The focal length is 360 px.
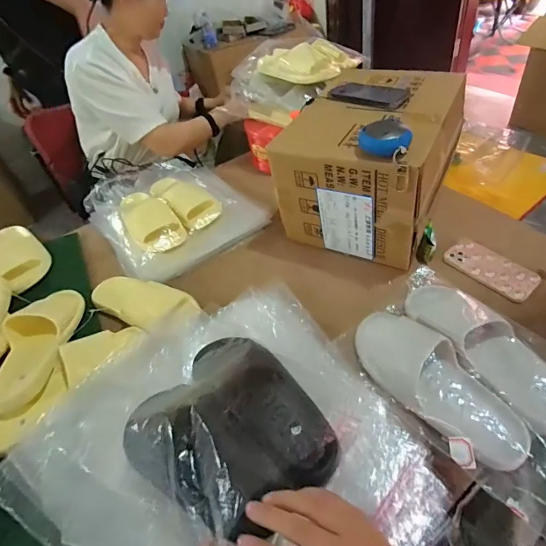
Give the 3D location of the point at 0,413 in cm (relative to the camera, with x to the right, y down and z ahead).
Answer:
(-40.1, 20.6, 59.7)

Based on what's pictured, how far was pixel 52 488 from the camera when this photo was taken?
0.496 meters

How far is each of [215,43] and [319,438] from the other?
2.165 meters

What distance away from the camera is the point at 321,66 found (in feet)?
2.584

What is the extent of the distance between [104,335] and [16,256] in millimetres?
347

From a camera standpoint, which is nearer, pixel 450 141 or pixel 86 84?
pixel 450 141

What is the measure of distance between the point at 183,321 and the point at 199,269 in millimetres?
159

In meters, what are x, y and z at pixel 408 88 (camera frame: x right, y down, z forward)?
(0.279, -0.379, 0.677)

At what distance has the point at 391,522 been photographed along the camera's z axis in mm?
419

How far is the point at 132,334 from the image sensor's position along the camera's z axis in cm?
65.6

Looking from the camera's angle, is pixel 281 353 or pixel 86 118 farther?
pixel 86 118

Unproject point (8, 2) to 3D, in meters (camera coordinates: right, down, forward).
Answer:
(-0.820, -0.850, 1.136)

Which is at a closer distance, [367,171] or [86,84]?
[367,171]

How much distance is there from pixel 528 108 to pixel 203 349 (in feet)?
6.558

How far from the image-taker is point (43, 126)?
1.108 meters

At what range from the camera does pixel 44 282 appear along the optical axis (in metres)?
0.813

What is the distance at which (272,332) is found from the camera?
61.0cm

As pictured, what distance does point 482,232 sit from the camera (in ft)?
3.014

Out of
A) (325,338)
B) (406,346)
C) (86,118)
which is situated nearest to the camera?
(406,346)

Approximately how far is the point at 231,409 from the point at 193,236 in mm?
445

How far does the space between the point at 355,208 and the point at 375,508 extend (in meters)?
0.438

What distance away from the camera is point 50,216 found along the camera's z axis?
228.0 cm

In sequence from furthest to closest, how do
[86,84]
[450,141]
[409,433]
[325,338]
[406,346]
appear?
[86,84] > [450,141] > [325,338] > [406,346] > [409,433]
